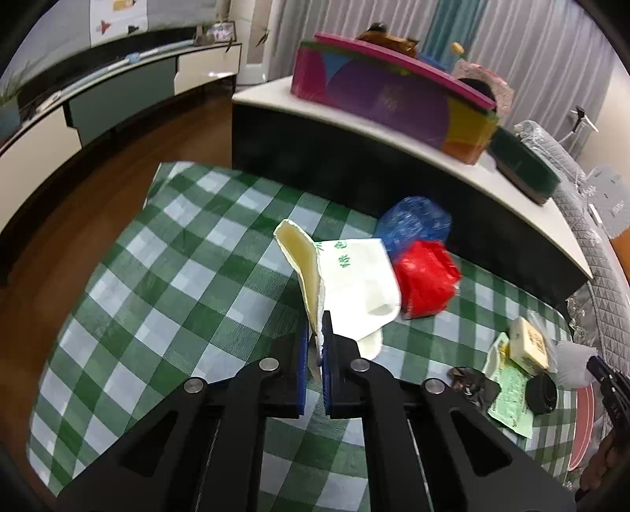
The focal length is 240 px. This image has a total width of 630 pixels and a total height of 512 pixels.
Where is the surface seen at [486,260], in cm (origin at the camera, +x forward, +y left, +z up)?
(25.8, -22.2, -0.5)

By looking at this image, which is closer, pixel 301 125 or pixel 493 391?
pixel 493 391

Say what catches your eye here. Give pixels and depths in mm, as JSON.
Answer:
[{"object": "white container", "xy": [354, 284], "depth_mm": 181}, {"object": "checked cloth", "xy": [165, 284], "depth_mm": 180}, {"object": "red bag", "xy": [427, 275], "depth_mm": 201}, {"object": "blue bag", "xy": [413, 221], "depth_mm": 214}]

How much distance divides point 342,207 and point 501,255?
216mm

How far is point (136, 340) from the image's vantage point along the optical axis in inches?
5.69

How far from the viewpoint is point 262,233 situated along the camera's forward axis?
0.235m

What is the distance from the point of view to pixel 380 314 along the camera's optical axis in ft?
0.592

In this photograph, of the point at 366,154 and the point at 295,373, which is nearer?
the point at 295,373

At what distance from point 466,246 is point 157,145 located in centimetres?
121.2

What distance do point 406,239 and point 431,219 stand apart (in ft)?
0.146

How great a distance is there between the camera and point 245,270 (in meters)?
0.207

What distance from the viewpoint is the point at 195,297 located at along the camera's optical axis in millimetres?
181

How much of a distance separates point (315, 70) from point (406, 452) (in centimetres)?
30.0

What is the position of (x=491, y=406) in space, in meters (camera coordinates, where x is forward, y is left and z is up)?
(0.153, -0.171, -0.145)

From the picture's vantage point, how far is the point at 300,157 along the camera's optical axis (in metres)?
0.255

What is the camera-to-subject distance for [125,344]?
0.139m

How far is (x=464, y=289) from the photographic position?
0.242m

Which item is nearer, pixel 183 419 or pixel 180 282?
pixel 183 419
